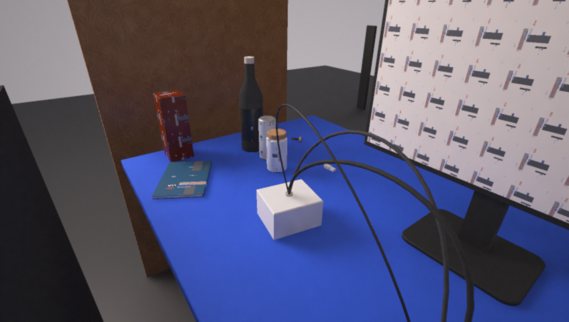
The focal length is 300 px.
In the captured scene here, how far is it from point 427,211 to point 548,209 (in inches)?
10.24

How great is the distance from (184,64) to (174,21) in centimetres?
15.3

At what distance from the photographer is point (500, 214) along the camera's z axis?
1.775 feet

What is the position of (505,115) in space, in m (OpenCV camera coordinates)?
(0.362, -0.075, 0.485)

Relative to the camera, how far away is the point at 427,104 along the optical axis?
23.02 inches

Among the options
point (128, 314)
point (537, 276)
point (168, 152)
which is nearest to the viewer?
point (537, 276)

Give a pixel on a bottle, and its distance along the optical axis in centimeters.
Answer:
[250, 108], 92.9 centimeters

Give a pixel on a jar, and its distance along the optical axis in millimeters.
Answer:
(273, 150), 838 millimeters

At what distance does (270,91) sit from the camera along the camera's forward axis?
1437 millimetres

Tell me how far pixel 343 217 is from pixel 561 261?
0.42 metres

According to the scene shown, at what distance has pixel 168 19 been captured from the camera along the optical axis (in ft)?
3.49

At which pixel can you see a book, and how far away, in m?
[183, 180], 0.815 m

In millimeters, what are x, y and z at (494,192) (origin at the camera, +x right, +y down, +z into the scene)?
(377, 57, 530)

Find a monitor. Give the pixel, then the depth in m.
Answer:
(479, 122), 0.519 m

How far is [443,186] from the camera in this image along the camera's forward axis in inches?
32.24

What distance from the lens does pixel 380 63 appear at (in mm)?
644

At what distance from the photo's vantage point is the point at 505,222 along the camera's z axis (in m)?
0.69

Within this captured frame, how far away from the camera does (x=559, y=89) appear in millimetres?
424

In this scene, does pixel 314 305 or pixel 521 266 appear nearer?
pixel 314 305

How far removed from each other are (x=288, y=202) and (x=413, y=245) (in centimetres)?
26.9

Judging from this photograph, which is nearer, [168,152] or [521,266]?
[521,266]
